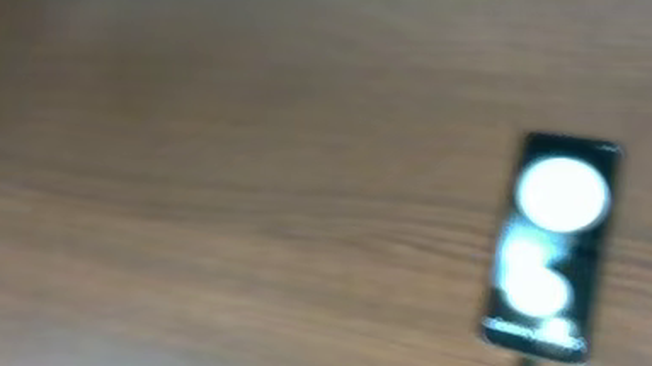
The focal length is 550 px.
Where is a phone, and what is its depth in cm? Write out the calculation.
Pixel: (557, 217)
Opposite edges: (531, 357), (569, 137)
Size in pixels = √((569 - 531)² + (357 - 137)²) = 223 px
Real size ≈ 16.7 cm
Depth = focal length × real size / size in pixels = 550 × 16.7 / 223 = 41.2 cm
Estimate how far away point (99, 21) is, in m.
0.615
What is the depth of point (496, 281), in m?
0.396
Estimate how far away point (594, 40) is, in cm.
44.9
